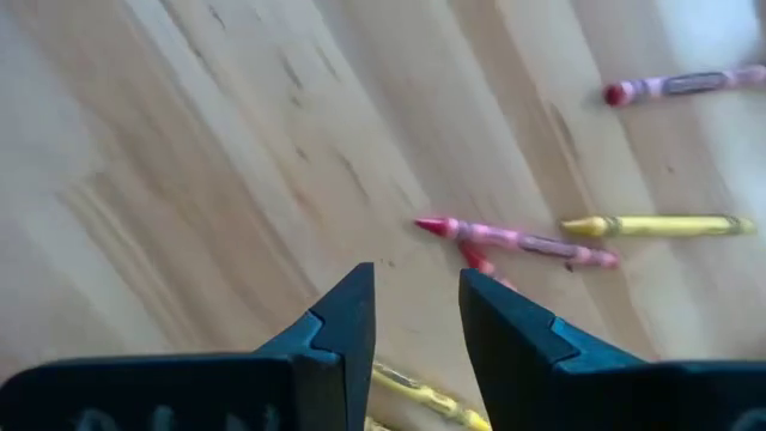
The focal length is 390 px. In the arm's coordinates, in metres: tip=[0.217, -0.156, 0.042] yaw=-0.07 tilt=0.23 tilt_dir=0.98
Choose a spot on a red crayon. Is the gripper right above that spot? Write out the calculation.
Red crayon: at (472, 253)
Where the gripper would land: (400, 240)
Error right in the image ≈ 0.031 m
Error up in the image ≈ -0.006 m
Image right, in the arm's axes = (cos(yaw), sin(yaw)) = (cos(-0.07), sin(-0.07)) = (0.998, -0.070)
Image up, in the arm's axes = (-sin(yaw), cos(yaw)) = (0.070, 0.998)
Move = error right * image right + error up * image up = 0.031 * (0.998, -0.070) + (-0.006) * (0.070, 0.998) = (0.031, -0.008) m
Goal = tip + move = (0.217, -0.156) + (0.031, -0.008) = (0.248, -0.164) m
Distance to move = sqrt(0.031^2 + (-0.008)^2) = 0.032 m
Lined up (within 0.02 m)? 0.032 >= 0.02, so no
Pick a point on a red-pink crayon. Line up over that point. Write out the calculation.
Red-pink crayon: at (450, 228)
Where the gripper would land: (400, 240)
Error right in the image ≈ 0.021 m
Error up in the image ≈ 0.005 m
Image right, in the arm's axes = (cos(yaw), sin(yaw)) = (cos(-0.07), sin(-0.07)) = (0.998, -0.070)
Image up, in the arm's axes = (-sin(yaw), cos(yaw)) = (0.070, 0.998)
Move = error right * image right + error up * image up = 0.021 * (0.998, -0.070) + 0.005 * (0.070, 0.998) = (0.021, 0.004) m
Goal = tip + move = (0.217, -0.156) + (0.021, 0.004) = (0.238, -0.152) m
Distance to move = sqrt(0.021^2 + 0.004^2) = 0.021 m
Lined up before moving (within 0.02 m)? 0.021 >= 0.02, so no
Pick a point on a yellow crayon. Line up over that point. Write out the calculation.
Yellow crayon: at (642, 225)
Where the gripper would land: (400, 240)
Error right in the image ≈ 0.110 m
Error up in the image ≈ 0.005 m
Image right, in the arm's axes = (cos(yaw), sin(yaw)) = (cos(-0.07), sin(-0.07)) = (0.998, -0.070)
Image up, in the arm's axes = (-sin(yaw), cos(yaw)) = (0.070, 0.998)
Move = error right * image right + error up * image up = 0.110 * (0.998, -0.070) + 0.005 * (0.070, 0.998) = (0.110, -0.003) m
Goal = tip + move = (0.217, -0.156) + (0.110, -0.003) = (0.327, -0.159) m
Distance to move = sqrt(0.110^2 + (-0.003)^2) = 0.110 m
Lined up before moving (within 0.02 m)? 0.110 >= 0.02, so no
